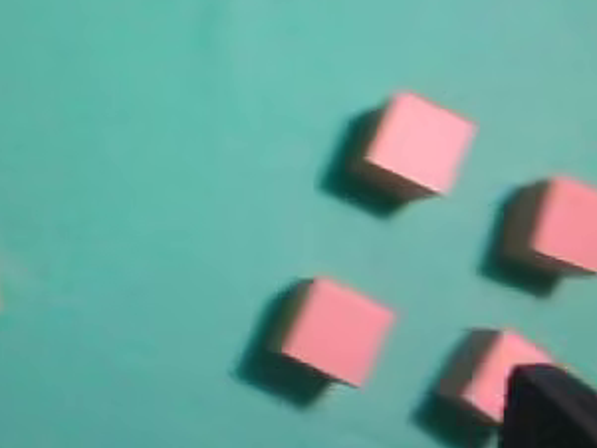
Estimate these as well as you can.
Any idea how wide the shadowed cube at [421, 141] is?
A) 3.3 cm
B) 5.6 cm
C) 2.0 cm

A

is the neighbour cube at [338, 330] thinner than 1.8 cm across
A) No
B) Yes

A

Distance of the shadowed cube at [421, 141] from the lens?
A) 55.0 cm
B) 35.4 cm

B

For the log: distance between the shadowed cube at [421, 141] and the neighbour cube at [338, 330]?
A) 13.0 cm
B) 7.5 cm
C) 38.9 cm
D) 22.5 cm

B

